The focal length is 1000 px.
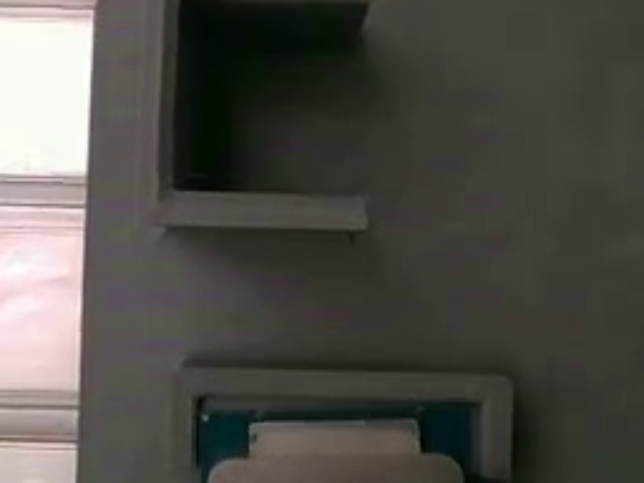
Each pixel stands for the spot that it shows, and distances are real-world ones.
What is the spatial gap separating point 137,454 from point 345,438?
39 mm

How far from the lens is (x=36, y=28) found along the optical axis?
0.186m

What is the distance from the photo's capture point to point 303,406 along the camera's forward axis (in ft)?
0.565

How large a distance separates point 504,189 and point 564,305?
0.94 inches

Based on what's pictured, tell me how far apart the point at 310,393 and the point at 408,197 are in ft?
0.131

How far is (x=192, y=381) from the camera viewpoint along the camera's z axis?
0.172 m

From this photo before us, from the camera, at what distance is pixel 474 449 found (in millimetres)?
173

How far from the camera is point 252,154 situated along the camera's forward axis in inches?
7.12

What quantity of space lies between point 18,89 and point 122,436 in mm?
67

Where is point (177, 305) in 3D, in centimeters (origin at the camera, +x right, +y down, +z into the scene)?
(-2.6, 1.1, 18.1)

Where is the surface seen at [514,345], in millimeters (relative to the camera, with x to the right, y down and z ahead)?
(35, 19, 184)

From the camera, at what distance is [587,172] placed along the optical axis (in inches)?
7.25

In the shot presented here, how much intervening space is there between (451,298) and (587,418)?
1.31 inches

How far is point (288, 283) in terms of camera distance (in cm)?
18.2

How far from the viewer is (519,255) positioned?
0.603ft

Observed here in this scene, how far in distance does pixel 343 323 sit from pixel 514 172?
42mm

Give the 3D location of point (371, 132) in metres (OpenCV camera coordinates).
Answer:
(0.009, -0.020, 0.182)

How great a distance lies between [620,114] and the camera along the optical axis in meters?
0.184
